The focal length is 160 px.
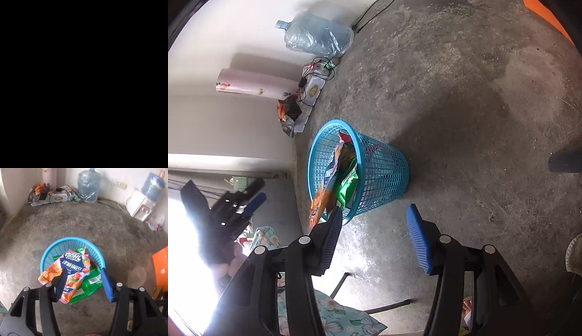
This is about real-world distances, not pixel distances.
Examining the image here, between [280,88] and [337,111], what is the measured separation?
23.90 inches

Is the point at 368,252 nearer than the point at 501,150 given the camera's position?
No

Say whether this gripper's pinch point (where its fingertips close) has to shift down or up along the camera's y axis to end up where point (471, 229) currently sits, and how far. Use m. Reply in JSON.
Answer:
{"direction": "down", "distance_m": 0.101}

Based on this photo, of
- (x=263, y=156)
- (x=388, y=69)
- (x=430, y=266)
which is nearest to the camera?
(x=430, y=266)

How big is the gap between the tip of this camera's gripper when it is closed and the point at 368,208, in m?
0.22

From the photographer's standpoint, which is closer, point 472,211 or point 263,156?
point 472,211

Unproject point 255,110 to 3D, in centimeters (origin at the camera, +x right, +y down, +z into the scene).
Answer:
(-105.9, -54.7, 106.7)

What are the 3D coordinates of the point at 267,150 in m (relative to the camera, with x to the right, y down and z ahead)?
(-0.853, -0.164, 1.067)

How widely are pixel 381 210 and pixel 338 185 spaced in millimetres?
253

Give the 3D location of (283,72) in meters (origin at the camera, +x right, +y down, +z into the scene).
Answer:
(-0.708, -0.780, 0.944)

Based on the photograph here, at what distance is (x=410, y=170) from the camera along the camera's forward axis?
43.9 centimetres

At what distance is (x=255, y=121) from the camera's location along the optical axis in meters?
1.05

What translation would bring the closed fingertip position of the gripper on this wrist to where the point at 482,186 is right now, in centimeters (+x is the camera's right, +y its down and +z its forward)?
(24.2, -0.1, 16.5)

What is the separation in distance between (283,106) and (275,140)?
37.7 cm

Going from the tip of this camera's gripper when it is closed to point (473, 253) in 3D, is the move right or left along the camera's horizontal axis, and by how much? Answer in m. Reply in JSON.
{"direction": "right", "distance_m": 0.053}

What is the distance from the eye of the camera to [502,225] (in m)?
0.25

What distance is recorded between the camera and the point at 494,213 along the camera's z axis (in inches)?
10.54

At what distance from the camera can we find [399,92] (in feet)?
1.55

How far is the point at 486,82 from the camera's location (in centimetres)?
27.2

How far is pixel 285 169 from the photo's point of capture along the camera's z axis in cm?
123.4

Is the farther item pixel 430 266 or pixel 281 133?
pixel 281 133

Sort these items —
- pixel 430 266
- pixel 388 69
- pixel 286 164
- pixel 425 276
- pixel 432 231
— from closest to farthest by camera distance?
1. pixel 430 266
2. pixel 432 231
3. pixel 425 276
4. pixel 388 69
5. pixel 286 164

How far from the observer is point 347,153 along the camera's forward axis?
0.32m

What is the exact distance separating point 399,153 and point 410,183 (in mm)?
89

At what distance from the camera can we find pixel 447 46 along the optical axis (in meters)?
0.34

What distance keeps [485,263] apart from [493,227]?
0.31 meters

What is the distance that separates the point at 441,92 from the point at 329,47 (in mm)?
768
